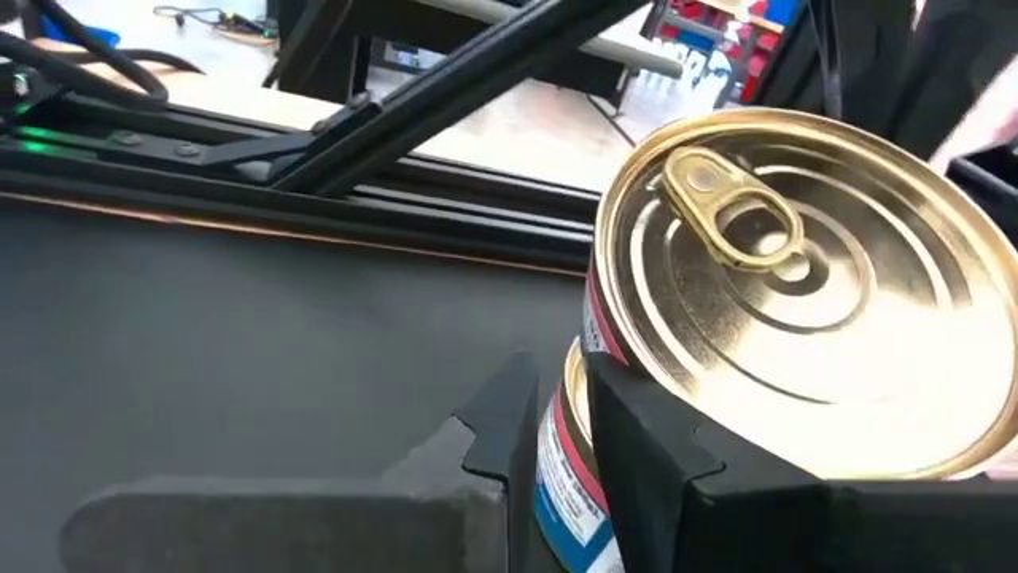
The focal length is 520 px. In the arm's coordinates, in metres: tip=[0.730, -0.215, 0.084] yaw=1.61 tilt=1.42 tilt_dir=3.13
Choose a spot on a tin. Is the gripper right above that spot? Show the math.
Tin: at (804, 276)
Where the gripper would land: (560, 381)
Offset right in the picture ≈ 0.045 m
Offset up in the picture ≈ 0.012 m
Picture right, in the arm's axes = (cos(yaw), sin(yaw)) = (cos(1.61), sin(1.61)) = (-0.039, 0.999)
Picture up, in the arm's axes = (-sin(yaw), cos(yaw)) = (-0.999, -0.039)
Move = offset right × picture right + offset up × picture up = 0.045 × (-0.039, 0.999) + 0.012 × (-0.999, -0.039) = (-0.014, 0.044) m
Target = tip + move = (0.730, -0.215) + (-0.014, 0.044) = (0.716, -0.171) m
Distance to move = √((-0.014)² + 0.044²) = 0.046 m
Lined up (within 0.02 m)? 0.046 ≥ 0.02, so no
